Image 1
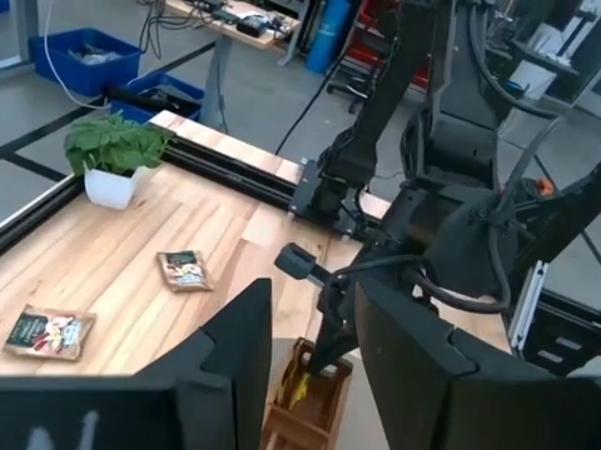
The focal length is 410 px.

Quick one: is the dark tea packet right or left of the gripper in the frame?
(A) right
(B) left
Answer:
B
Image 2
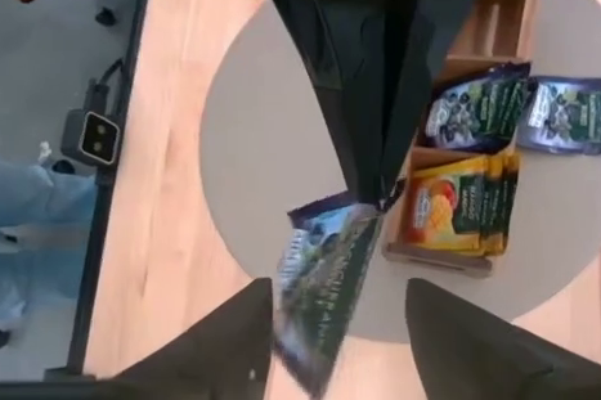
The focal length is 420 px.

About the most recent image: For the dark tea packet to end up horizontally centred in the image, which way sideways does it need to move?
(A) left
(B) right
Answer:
A
